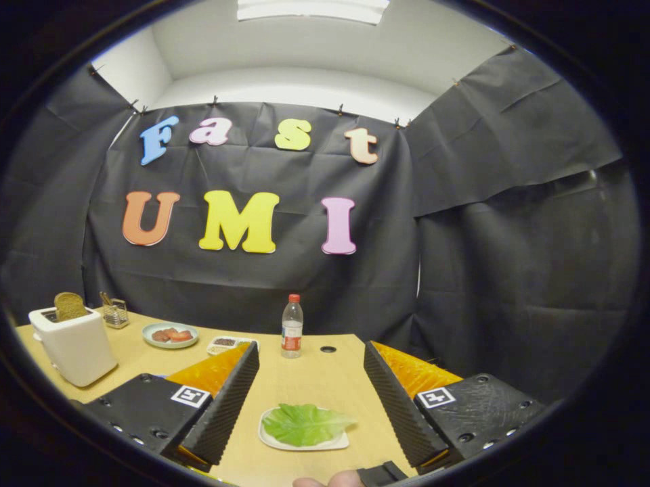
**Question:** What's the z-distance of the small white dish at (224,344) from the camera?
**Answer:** 58.2 cm

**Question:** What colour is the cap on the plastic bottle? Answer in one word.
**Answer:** Red

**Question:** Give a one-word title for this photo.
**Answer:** Breakfast

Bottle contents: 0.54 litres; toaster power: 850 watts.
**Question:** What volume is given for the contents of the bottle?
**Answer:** The bottle's contents are given as 0.54 litres.

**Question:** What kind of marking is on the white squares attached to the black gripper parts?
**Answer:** Black-and-white fiducial-style tags

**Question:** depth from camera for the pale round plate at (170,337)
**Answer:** 51.9 cm

